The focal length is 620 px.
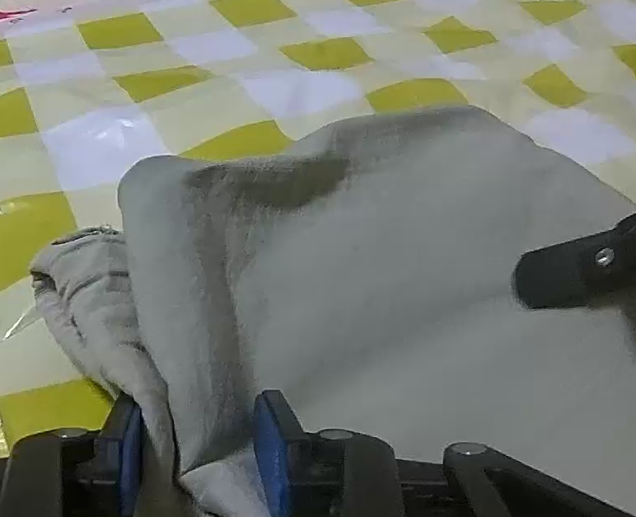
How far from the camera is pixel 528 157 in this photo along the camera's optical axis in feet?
0.755

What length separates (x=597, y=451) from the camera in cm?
15.6

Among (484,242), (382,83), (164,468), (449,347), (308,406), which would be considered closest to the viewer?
(164,468)

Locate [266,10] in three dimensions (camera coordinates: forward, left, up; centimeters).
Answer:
(44.9, 3.4, 19.2)

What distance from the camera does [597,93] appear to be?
36.0 cm

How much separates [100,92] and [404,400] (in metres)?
0.257

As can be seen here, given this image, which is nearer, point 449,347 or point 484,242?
point 449,347

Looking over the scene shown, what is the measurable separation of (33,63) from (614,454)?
39.0 centimetres

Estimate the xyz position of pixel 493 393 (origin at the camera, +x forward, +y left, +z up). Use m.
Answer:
(0.169, -0.052, -0.038)

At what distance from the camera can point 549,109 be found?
1.094ft

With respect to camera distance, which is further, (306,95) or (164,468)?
(306,95)

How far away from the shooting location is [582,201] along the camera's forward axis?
21.5 centimetres

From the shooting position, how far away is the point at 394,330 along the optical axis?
0.174m

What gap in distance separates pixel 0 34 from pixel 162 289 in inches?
14.56

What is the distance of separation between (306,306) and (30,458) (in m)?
0.093

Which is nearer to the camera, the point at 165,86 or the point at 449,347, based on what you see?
the point at 449,347

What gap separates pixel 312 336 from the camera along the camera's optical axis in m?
0.163

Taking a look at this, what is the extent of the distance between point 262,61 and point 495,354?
0.871ft

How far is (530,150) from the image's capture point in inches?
9.17

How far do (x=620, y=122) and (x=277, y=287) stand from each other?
0.256 meters

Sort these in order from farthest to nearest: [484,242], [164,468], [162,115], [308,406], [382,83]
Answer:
[382,83], [162,115], [484,242], [308,406], [164,468]

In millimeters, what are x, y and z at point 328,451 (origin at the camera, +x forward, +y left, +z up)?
(110, -3, -35)

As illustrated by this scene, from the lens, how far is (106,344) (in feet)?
0.490
